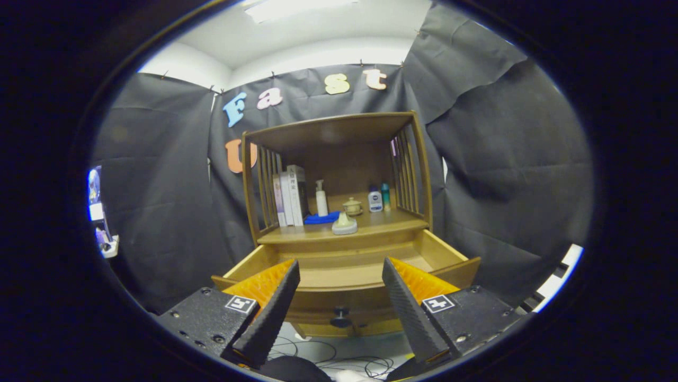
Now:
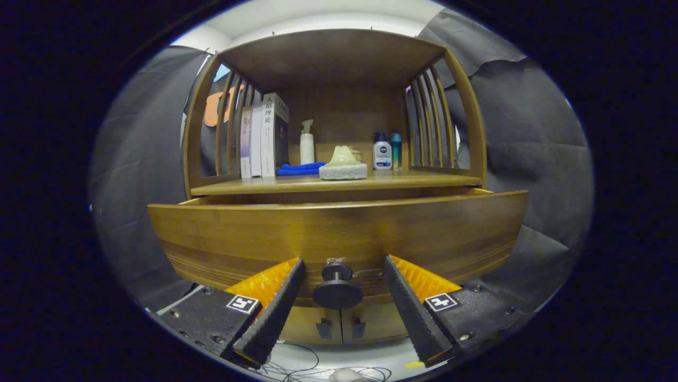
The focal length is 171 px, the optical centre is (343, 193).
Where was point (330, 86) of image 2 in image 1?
[332, 147]
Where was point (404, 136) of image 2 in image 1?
[391, 183]
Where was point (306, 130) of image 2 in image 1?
[319, 188]
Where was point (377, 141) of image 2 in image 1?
[371, 191]
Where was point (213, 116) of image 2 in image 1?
[237, 164]
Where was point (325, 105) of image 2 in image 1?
[331, 165]
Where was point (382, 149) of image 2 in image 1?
[374, 198]
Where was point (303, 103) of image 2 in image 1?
[314, 164]
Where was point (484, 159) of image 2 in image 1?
[431, 207]
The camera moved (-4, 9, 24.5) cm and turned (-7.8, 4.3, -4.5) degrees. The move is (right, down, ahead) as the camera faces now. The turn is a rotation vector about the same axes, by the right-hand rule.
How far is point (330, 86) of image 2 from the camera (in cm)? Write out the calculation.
In image 1: (332, 147)
Lens distortion: too large to triangulate
Depth ≈ 51.1 cm
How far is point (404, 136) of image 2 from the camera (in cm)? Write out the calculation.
In image 1: (391, 183)
Lens distortion: too large to triangulate
Depth ≈ 55.9 cm
